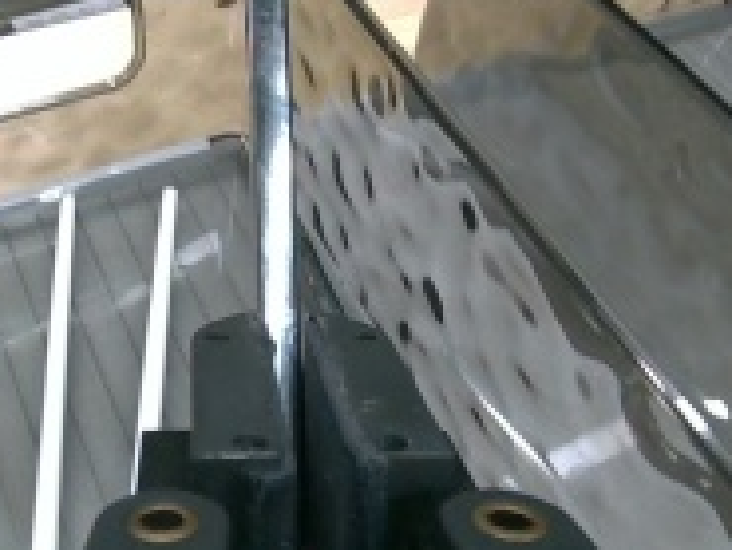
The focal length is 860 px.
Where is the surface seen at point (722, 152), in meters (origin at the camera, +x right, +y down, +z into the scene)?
(0.068, -0.024, 0.184)

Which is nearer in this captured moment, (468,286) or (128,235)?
(468,286)

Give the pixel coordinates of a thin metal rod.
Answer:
(271, 148)

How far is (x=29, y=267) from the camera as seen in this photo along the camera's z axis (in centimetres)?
22.1

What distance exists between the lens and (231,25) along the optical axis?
0.23 metres

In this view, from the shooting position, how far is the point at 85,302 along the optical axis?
0.22 meters

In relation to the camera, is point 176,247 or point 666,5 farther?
point 666,5

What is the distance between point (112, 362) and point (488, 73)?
12.6 cm

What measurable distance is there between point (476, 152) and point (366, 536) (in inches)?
3.90

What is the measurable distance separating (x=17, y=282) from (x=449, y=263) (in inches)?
4.48

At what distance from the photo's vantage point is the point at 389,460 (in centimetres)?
7.6

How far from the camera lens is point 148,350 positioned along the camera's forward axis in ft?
0.69

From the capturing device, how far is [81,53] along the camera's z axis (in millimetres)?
211

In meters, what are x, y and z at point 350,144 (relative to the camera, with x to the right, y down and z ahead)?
(-0.005, -0.030, 0.206)

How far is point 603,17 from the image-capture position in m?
0.20

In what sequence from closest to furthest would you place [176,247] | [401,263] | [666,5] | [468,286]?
[468,286] < [401,263] < [176,247] < [666,5]

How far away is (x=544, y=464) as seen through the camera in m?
0.17

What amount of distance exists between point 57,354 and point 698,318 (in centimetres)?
14.7
